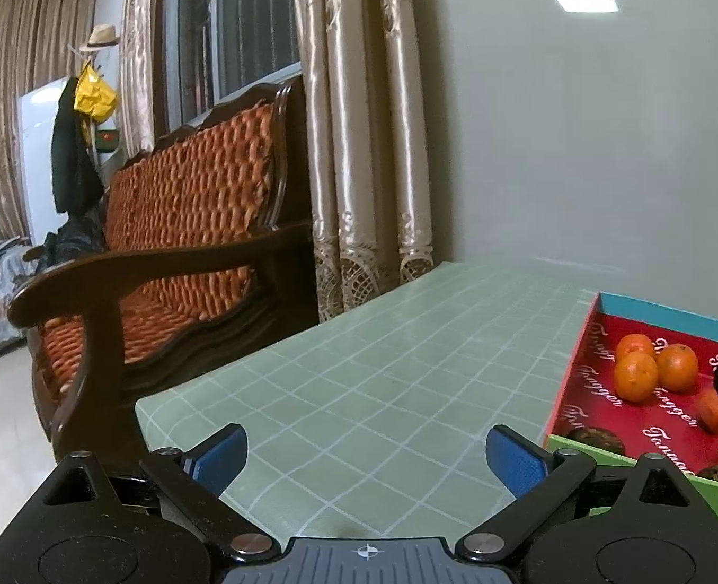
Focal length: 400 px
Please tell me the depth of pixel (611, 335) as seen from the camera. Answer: 32.2 centimetres.
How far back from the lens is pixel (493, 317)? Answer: 42.4 centimetres.
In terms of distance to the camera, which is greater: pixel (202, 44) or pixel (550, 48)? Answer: Pixel (202, 44).
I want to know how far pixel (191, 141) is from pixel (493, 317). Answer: 101.3 centimetres.
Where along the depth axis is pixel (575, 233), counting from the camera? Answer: 55.9 centimetres.
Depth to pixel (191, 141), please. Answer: 104.3 centimetres.
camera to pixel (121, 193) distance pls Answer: 156.2 centimetres.
